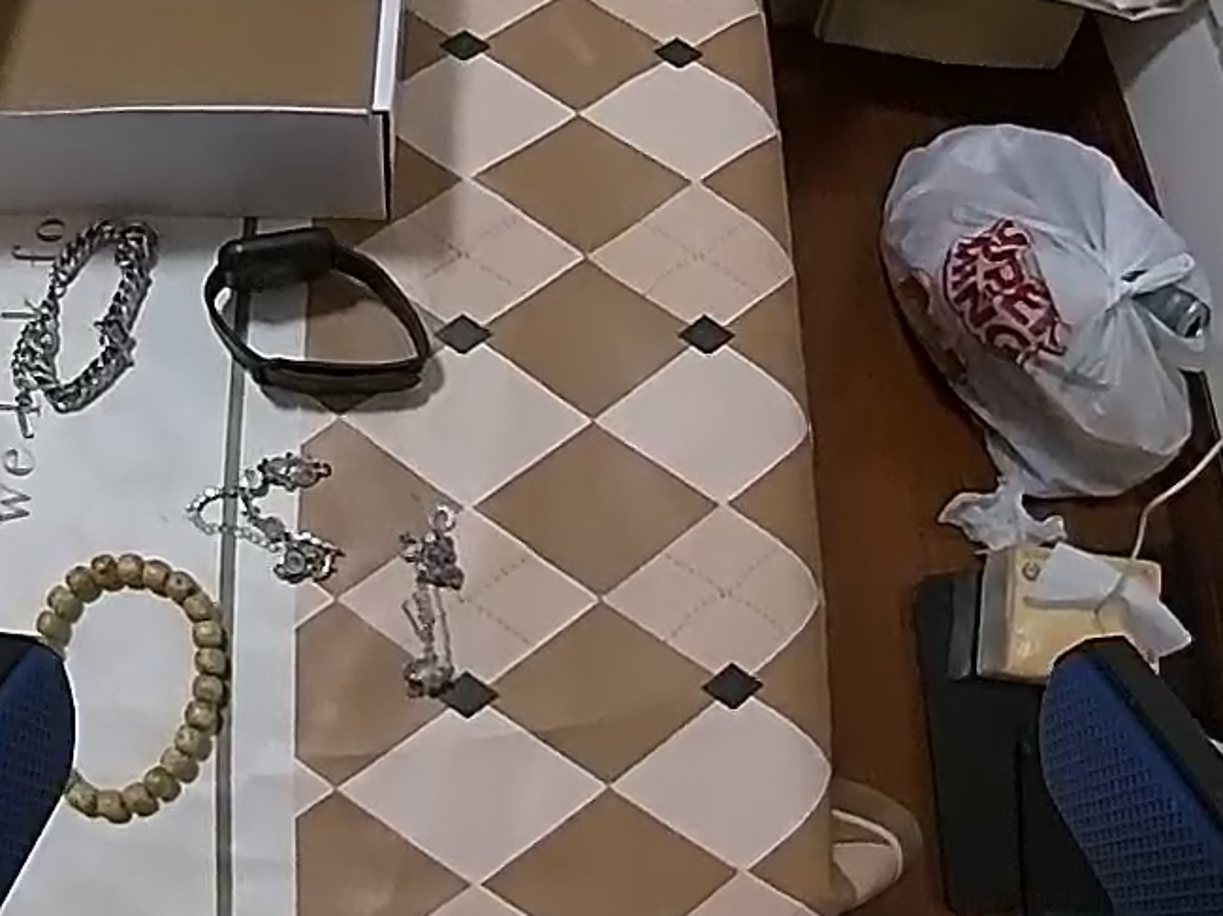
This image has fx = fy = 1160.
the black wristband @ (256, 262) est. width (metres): 0.068
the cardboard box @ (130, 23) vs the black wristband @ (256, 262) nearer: black wristband
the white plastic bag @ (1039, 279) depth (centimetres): 71.8
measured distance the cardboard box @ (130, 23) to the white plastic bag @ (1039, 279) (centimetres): 57.3
